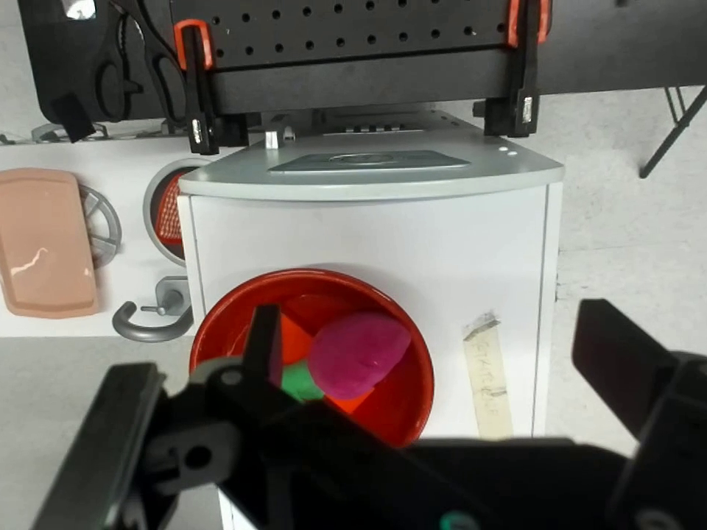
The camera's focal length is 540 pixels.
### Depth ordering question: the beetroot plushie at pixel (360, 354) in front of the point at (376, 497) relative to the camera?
no

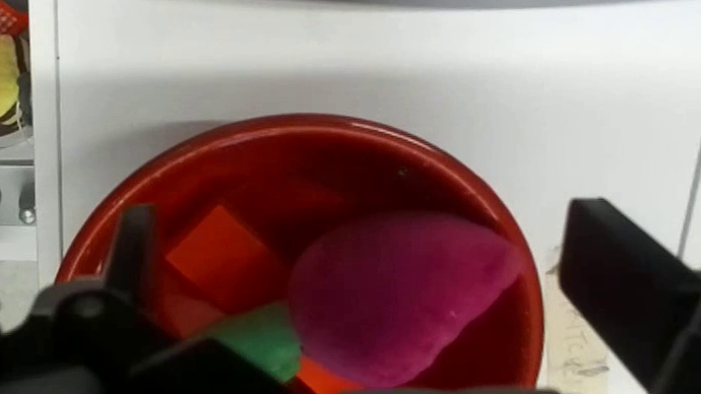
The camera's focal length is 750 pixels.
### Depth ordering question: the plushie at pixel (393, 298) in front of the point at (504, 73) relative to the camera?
yes

